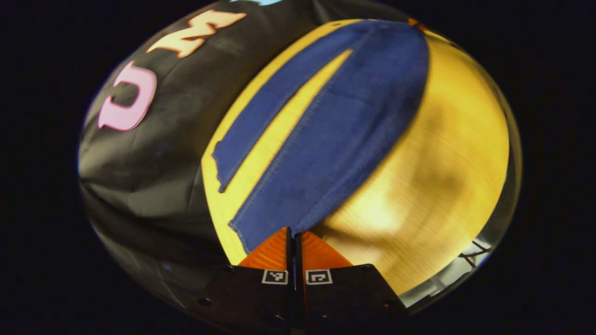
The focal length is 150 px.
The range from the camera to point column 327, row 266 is 3.0 inches.
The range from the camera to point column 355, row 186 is 6.0 inches.
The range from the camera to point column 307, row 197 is 7.3 inches.
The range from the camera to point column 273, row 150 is 10.7 inches.
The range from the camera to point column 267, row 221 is 8.6 inches.
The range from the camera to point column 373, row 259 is 4.6 inches.
